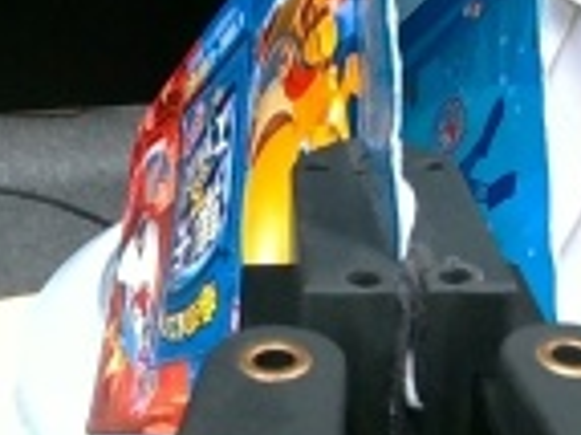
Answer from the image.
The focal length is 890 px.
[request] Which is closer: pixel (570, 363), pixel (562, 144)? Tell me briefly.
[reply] Going with pixel (570, 363).
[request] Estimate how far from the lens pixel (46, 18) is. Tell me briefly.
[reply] It's 148.3 cm away.
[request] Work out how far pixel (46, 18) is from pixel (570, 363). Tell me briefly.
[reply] Estimated: 151.8 cm.
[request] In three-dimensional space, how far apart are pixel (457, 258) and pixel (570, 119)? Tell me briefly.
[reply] Best guess: 23.0 cm.
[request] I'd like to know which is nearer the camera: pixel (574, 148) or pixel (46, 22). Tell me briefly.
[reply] Pixel (574, 148) is nearer.
